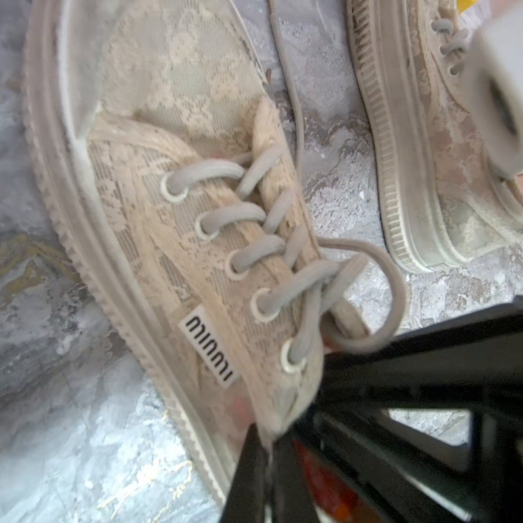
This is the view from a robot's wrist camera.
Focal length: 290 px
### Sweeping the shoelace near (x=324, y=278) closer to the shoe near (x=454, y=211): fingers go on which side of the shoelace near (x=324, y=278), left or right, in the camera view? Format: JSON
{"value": "left"}

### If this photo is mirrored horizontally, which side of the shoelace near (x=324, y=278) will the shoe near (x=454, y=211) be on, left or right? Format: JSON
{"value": "left"}

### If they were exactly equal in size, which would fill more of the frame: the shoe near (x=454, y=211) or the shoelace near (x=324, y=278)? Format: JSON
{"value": "the shoelace"}

